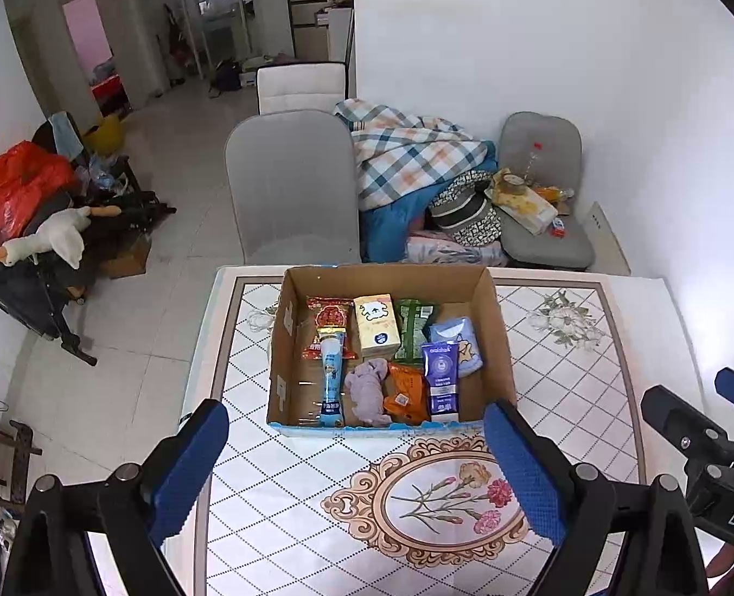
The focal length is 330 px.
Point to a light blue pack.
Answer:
(460,338)

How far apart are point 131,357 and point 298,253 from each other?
3.422 ft

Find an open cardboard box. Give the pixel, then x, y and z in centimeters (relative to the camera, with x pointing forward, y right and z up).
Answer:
(496, 318), at (48.4, 19.9, -3.0)

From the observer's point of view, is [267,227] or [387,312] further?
[267,227]

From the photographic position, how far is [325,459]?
18.35 inches

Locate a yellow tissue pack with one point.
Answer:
(377, 324)

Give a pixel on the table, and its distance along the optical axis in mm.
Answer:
(569, 372), 540 mm

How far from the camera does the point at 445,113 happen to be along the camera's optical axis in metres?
1.116

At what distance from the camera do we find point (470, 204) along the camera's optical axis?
112.3cm

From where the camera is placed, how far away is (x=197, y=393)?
1.700 ft

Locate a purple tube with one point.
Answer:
(442,380)

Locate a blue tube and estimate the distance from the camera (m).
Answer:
(331, 377), 0.496 m

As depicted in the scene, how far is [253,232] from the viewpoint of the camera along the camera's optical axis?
102.7 centimetres

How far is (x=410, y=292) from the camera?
0.580 m

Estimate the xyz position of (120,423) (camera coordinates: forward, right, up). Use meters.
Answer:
(1.119, -1.111, -0.565)

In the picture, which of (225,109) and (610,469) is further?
(225,109)

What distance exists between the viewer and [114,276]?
61.49 inches

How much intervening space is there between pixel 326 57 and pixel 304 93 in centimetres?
260.4

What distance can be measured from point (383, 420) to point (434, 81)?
1137mm

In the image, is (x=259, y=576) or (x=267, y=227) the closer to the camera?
(x=259, y=576)

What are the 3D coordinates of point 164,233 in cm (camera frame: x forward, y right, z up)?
(175.3, -124.8, 40.8)

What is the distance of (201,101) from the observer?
9.715 feet

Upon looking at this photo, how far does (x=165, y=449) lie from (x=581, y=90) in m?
1.477
